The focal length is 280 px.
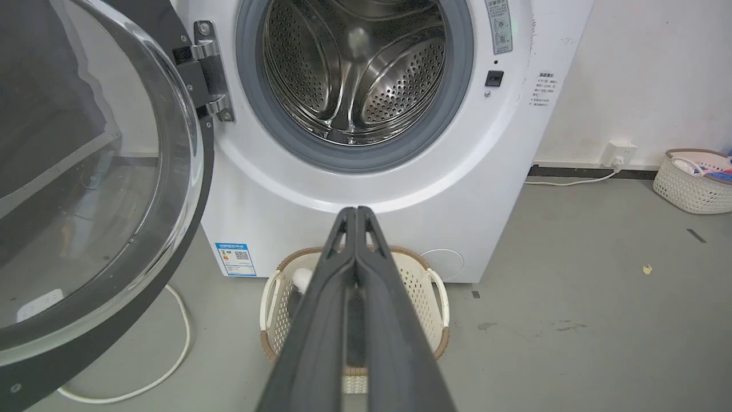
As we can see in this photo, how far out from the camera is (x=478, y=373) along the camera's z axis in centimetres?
52.5

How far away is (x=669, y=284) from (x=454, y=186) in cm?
71.6

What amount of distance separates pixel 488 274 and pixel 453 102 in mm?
484

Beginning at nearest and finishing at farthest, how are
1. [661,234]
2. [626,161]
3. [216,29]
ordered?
1. [216,29]
2. [661,234]
3. [626,161]

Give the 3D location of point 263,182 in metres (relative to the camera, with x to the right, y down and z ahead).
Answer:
(-0.179, -0.031, 0.502)

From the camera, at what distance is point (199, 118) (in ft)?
1.253

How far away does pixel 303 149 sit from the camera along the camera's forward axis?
0.481 metres

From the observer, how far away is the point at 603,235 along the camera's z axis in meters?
0.832

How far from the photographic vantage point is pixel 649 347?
21.99 inches

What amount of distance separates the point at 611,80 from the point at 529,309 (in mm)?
810

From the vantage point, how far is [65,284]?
26.7 centimetres

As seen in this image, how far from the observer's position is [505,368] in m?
0.533

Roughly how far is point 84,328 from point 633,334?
926mm

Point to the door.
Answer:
(86, 172)

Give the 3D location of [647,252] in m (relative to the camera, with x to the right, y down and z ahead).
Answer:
(0.832, 0.154, 0.777)

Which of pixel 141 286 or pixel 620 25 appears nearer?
pixel 141 286

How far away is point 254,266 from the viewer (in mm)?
628

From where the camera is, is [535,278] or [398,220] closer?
[398,220]
